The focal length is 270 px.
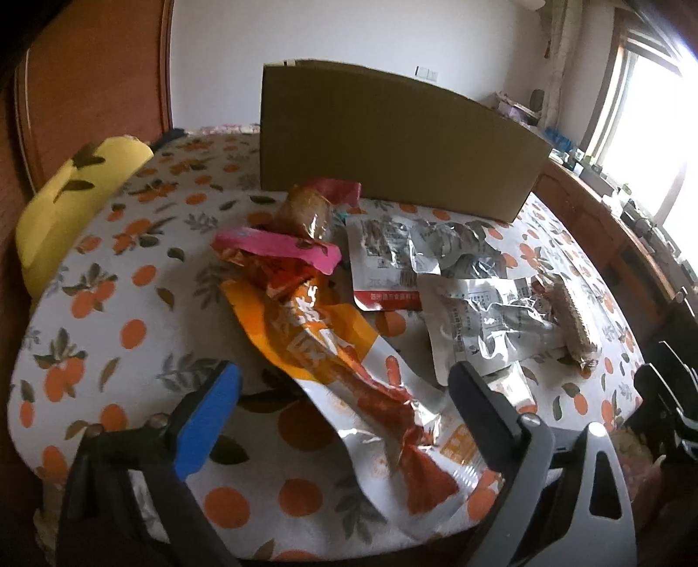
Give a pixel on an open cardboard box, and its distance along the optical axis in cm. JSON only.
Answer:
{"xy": [393, 144], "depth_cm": 21.0}

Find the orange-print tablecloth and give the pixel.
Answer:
(109, 305)

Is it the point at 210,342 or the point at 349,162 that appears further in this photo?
the point at 349,162

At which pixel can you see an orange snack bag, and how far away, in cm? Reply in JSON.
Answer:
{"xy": [314, 340], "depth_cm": 12.4}

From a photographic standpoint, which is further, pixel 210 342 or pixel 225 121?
pixel 225 121

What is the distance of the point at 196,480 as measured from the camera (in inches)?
3.30

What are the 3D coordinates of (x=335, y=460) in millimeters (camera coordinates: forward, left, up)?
(106, 5, -79)

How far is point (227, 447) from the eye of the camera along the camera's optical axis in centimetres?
10.0

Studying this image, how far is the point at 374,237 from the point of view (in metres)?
0.18

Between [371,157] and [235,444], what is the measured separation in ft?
0.78

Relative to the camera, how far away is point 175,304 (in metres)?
0.14

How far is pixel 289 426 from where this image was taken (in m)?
0.11

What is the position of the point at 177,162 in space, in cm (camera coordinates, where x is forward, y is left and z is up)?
(26.6, 21.8, 16.3)

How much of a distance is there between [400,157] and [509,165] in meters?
0.12

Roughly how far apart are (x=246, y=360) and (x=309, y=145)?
0.18 meters

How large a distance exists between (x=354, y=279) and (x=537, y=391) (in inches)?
6.04

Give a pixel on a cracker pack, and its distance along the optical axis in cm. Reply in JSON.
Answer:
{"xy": [572, 323], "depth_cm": 16.6}

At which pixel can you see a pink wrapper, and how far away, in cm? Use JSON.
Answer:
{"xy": [306, 210], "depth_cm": 17.5}

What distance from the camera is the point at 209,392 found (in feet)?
0.26

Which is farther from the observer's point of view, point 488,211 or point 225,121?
point 225,121

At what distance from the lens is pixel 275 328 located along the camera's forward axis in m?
0.13

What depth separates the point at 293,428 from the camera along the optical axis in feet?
0.37
